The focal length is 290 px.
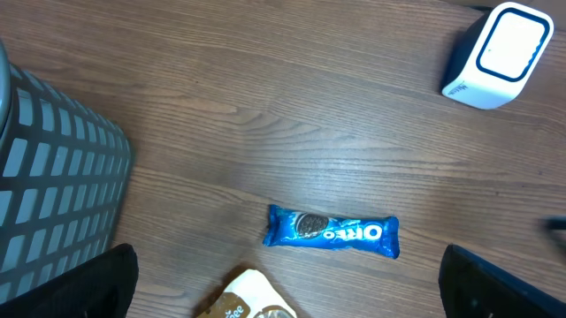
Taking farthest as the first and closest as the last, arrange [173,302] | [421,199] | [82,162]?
[421,199], [173,302], [82,162]

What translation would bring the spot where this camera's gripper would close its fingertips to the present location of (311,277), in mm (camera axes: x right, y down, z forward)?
(41, 143, 334)

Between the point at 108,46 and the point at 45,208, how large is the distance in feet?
1.008

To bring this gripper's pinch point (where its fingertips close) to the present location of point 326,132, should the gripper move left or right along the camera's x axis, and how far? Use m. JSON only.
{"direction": "right", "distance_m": 0.066}

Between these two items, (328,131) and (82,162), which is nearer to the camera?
(82,162)

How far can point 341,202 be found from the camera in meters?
0.439

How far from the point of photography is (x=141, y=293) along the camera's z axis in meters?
0.416

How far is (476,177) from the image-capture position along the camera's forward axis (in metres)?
0.453

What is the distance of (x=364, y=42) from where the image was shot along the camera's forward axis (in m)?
0.459

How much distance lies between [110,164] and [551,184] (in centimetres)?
64.4

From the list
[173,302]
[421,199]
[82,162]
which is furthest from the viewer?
[421,199]

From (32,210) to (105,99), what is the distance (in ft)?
0.864

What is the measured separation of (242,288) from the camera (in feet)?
1.306

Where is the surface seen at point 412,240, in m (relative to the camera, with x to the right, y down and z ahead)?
(0.197, 0.125, 0.440)

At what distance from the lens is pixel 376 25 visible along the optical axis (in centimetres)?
46.2

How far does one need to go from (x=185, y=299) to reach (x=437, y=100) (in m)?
0.495

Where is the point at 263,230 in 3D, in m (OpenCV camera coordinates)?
(-0.032, 0.105, 0.430)

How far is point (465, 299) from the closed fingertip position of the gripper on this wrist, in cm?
5.3

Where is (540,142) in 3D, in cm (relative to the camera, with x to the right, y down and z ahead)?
(41.7, -2.8, 46.2)

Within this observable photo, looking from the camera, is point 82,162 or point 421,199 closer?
point 82,162

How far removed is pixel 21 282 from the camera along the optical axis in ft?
0.743

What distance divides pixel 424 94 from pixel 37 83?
481 mm

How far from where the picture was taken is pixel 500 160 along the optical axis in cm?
45.7

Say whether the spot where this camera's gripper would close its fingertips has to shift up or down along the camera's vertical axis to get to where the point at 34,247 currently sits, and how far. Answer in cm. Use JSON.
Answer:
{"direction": "down", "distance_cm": 3.8}

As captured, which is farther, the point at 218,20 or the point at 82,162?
the point at 218,20

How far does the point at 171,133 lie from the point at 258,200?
0.544 feet

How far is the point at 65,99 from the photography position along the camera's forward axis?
0.252m
